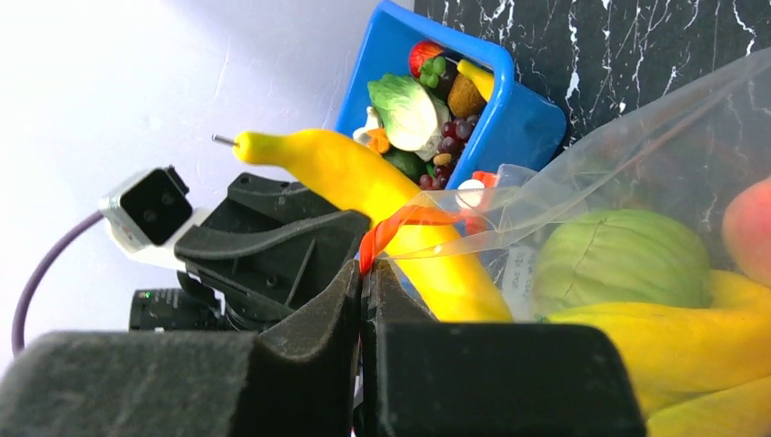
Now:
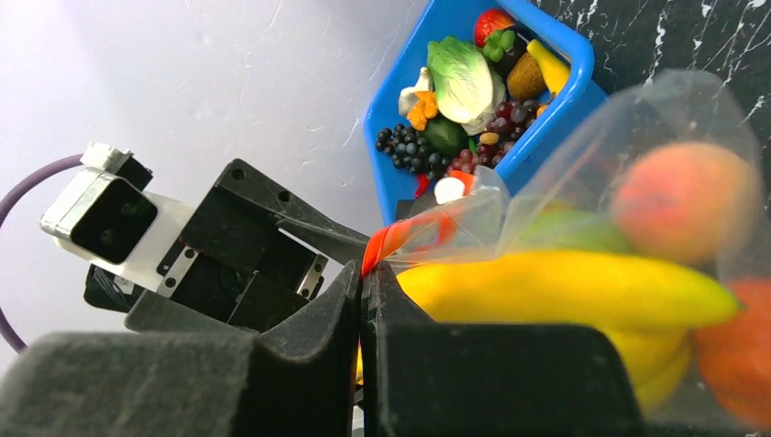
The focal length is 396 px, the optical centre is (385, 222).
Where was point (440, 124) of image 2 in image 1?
[395, 156]
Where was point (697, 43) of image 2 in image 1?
[606, 32]
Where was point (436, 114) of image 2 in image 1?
[389, 147]
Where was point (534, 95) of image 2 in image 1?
[475, 110]
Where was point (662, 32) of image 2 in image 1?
[574, 30]
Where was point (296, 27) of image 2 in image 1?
[241, 94]
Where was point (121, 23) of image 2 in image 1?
[66, 121]
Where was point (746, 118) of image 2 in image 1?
[667, 89]
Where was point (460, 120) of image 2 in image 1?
[412, 148]
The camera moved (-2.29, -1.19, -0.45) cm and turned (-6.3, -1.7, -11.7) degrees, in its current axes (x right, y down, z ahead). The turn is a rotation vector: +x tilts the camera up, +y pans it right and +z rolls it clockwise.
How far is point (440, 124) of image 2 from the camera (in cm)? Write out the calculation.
In image 1: (395, 156)
Lens distortion: small
With the camera's turn undone = (395, 156) rotated by (6.3, 1.7, 11.7) degrees = (425, 115)
Parallax in x = 425 − 440 = -15 px
Pixels from centre = 425 − 385 = 40 px
Depth = (focal length × move right − pixels from centre × move ahead) / parallax = (396 × (-2.29) − 40 × (-0.45)) / (-15) = (-906.84 − (-18)) / (-15) = -888.84 / (-15) = 59.3 cm
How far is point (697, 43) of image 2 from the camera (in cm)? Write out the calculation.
In image 1: (606, 32)
Lens distortion: small
With the camera's turn undone = (606, 32) rotated by (6.3, 1.7, 11.7) degrees = (676, 26)
Parallax in x = 676 − 697 = -21 px
Pixels from centre = 676 − 385 = 291 px
Depth = (focal length × move right − pixels from centre × move ahead) / parallax = (396 × (-2.29) − 291 × (-0.45)) / (-21) = (-906.84 − (-130.95)) / (-21) = -775.89 / (-21) = 36.9 cm
